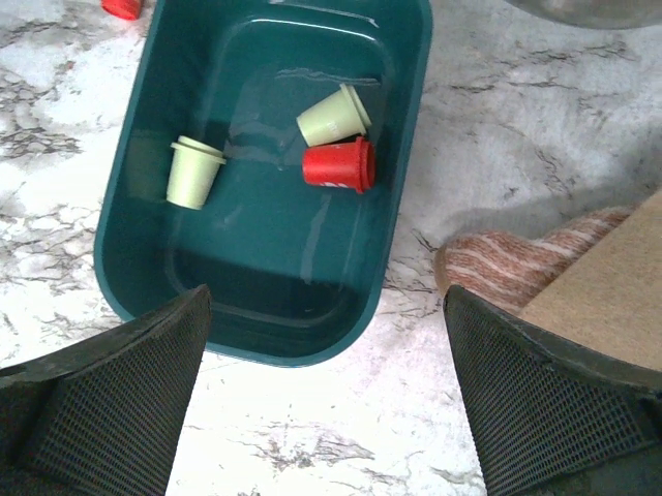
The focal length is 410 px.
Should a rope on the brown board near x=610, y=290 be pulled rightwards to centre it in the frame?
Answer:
no
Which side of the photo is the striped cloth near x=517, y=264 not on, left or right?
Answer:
left
